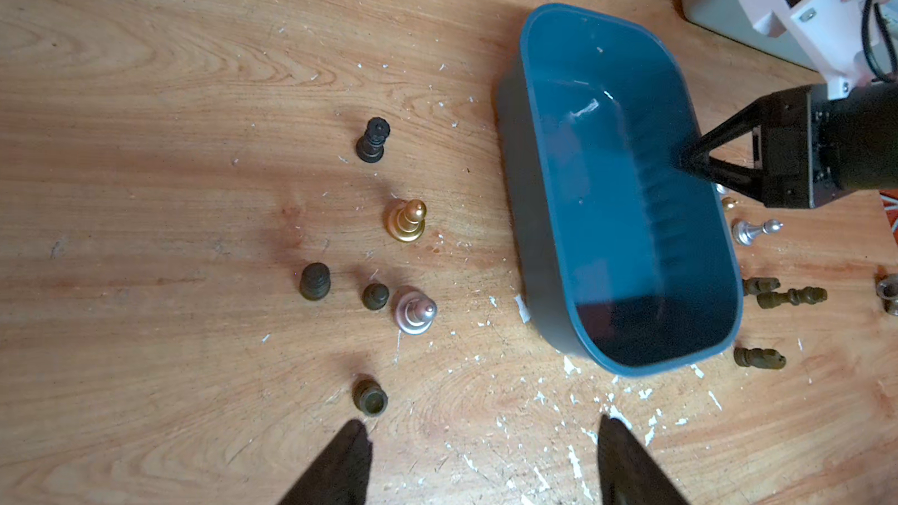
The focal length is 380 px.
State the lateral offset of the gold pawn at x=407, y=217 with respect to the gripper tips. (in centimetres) left by 4.5 centimetres
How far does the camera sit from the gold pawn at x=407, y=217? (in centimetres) roughly 24.0 centimetres
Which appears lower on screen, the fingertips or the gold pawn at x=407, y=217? the fingertips
